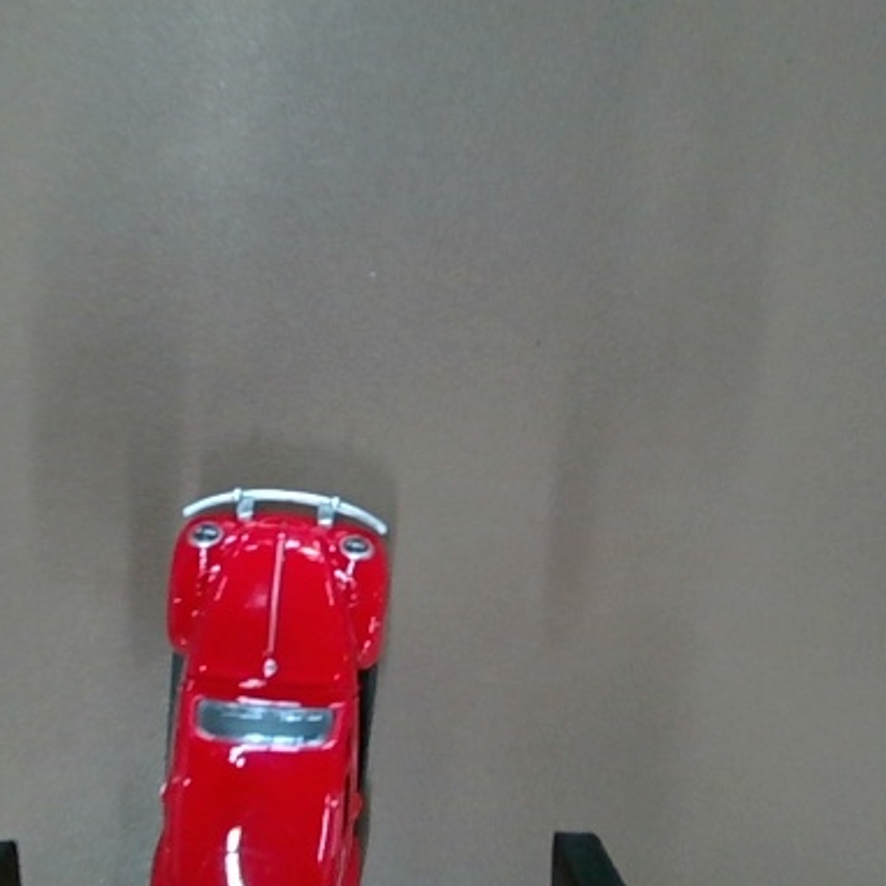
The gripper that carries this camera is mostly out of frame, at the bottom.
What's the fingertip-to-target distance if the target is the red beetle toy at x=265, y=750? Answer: 20 millimetres.
